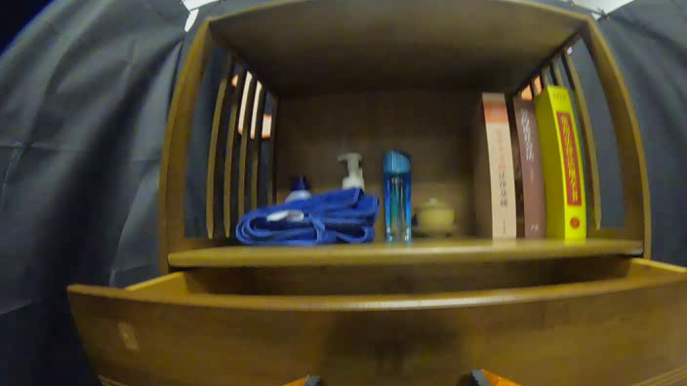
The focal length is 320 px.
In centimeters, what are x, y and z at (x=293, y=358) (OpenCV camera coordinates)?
(-3.2, 10.4, 15.5)

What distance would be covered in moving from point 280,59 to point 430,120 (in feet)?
1.161

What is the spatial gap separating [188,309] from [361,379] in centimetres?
11.6

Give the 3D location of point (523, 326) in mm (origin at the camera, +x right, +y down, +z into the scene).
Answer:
(98, 81, 140)

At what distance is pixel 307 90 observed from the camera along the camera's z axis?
2.324 ft

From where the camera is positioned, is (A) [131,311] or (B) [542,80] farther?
(B) [542,80]

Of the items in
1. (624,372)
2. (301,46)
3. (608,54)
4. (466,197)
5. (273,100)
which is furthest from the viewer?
(273,100)

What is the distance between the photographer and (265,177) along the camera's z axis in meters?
0.668

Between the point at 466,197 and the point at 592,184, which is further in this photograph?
the point at 466,197

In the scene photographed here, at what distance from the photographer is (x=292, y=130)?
72.3 centimetres

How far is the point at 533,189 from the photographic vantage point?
0.453 m

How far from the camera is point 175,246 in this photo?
35.2 cm

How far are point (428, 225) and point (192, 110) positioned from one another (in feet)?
1.484

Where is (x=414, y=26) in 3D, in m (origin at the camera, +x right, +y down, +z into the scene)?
(0.099, -0.325, 0.455)

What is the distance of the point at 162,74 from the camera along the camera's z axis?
112.1cm

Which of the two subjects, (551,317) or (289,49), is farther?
(289,49)

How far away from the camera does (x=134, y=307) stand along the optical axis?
0.585 ft

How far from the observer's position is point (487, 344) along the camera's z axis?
0.463 feet

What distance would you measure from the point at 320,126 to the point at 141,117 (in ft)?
2.609

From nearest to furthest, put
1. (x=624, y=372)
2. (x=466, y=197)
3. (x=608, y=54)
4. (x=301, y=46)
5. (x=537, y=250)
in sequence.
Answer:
(x=624, y=372) → (x=537, y=250) → (x=608, y=54) → (x=301, y=46) → (x=466, y=197)

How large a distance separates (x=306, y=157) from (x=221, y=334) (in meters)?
0.573

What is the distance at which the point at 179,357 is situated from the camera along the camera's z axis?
0.548 ft

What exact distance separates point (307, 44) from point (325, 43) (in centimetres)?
3.0
